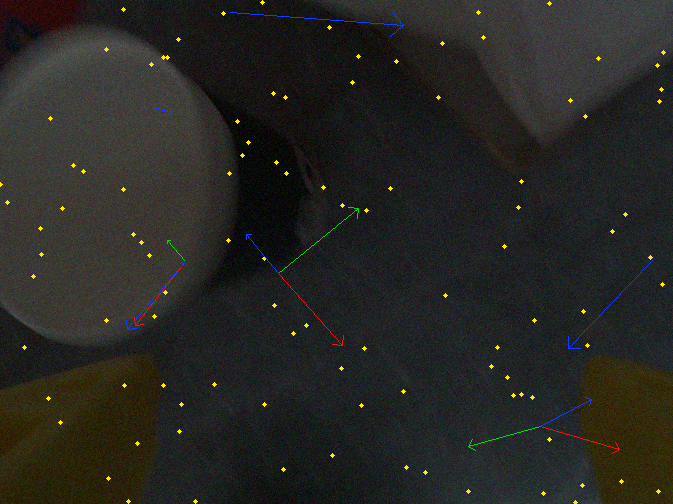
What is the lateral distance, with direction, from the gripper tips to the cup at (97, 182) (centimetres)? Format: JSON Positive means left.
{"left_cm": 7.8}

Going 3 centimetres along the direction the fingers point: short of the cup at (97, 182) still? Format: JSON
{"value": true}

